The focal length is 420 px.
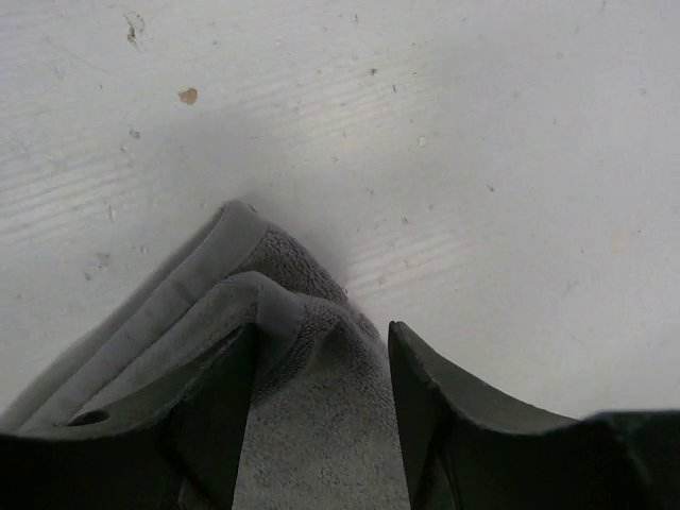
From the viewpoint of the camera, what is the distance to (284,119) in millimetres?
160

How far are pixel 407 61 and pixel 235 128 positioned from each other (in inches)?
2.90

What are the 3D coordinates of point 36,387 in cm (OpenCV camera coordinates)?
(-12.2, 5.0, 16.0)

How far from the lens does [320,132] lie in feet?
0.539

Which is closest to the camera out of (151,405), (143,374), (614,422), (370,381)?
(614,422)

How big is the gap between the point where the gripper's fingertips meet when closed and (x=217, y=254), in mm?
49

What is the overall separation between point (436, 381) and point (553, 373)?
0.165 m

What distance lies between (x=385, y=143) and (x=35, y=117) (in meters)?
0.127

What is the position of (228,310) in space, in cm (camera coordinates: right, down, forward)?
(-4.1, 1.8, 14.5)

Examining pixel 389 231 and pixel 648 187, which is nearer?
pixel 389 231

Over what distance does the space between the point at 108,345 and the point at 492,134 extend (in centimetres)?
17.9

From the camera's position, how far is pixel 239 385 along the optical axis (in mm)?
118

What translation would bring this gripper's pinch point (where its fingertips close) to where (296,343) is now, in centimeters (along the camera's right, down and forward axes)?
(-1.0, 0.6, 0.2)

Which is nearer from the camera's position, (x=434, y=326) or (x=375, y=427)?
(x=375, y=427)

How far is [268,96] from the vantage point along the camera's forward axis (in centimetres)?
15.7

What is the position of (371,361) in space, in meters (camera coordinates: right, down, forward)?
(0.010, 0.042, 0.169)

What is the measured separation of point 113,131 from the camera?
0.147 meters

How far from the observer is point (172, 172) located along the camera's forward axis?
155 millimetres

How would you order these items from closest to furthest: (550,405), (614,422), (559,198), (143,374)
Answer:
(614,422)
(143,374)
(559,198)
(550,405)

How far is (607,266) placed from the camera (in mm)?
214

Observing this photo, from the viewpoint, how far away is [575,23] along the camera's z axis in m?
0.178

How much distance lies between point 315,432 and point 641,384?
19.8 centimetres

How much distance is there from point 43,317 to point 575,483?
0.181 m

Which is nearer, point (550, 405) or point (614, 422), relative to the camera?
point (614, 422)

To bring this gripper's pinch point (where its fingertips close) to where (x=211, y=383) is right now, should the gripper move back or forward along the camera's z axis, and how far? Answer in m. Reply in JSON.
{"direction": "back", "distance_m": 0.055}

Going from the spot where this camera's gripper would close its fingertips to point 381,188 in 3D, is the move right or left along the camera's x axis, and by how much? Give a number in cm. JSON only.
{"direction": "right", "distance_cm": 2.3}

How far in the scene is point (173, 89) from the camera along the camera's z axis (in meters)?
0.149
